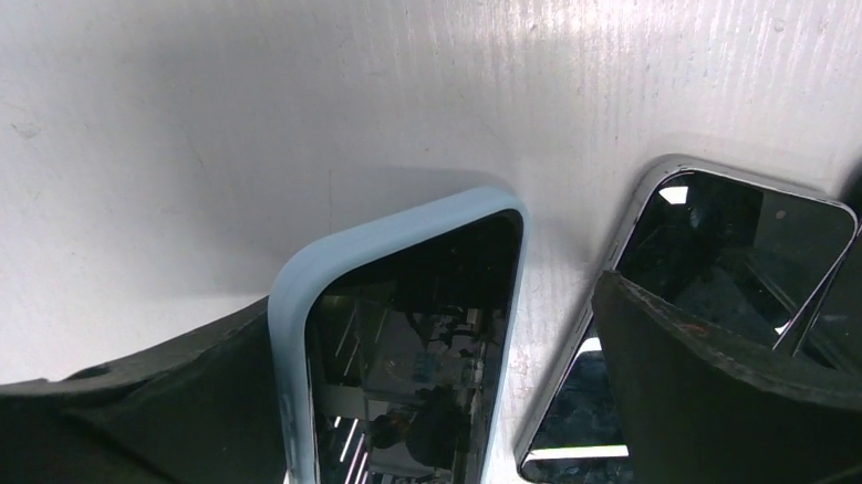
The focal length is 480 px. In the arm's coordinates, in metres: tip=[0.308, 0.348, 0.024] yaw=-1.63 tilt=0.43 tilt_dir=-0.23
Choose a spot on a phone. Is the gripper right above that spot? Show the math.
Phone: at (392, 295)
Spot straight below the gripper: (457, 271)
Gap right in the picture ≈ -0.018 m
Gap up in the picture ≈ 0.010 m (as if seen from straight overhead; perspective puts the point's pixel below the landing spot)
Picture right, in the arm's axes = (cos(yaw), sin(yaw)) = (cos(-1.63), sin(-1.63)) = (-0.059, -0.998)
Picture up, in the arm's axes = (-sin(yaw), cos(yaw)) = (0.998, -0.059)
Move = gap right × picture right + gap up × picture up = -0.018 × (-0.059, -0.998) + 0.010 × (0.998, -0.059) = (0.011, 0.017) m
Goal = tip + move = (0.308, 0.348) + (0.011, 0.017) = (0.319, 0.365) m
Distance to move = √(0.011² + 0.017²) = 0.02025 m
Lined up (within 0.02 m)? 0.02025 ≥ 0.02, so no
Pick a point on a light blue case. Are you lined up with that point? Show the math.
Light blue case: at (360, 245)
Spot straight below the gripper: (457, 271)
Gap right in the picture ≈ -0.025 m
Gap up in the picture ≈ 0.023 m
Picture right, in the arm's axes = (cos(yaw), sin(yaw)) = (cos(-1.63), sin(-1.63)) = (-0.059, -0.998)
Picture up, in the arm's axes = (-sin(yaw), cos(yaw)) = (0.998, -0.059)
Move = gap right × picture right + gap up × picture up = -0.025 × (-0.059, -0.998) + 0.023 × (0.998, -0.059) = (0.024, 0.024) m
Goal = tip + move = (0.308, 0.348) + (0.024, 0.024) = (0.332, 0.372) m
Distance to move = √(0.024² + 0.024²) = 0.034 m
Lined up (within 0.02 m)? 0.034 ≥ 0.02, so no
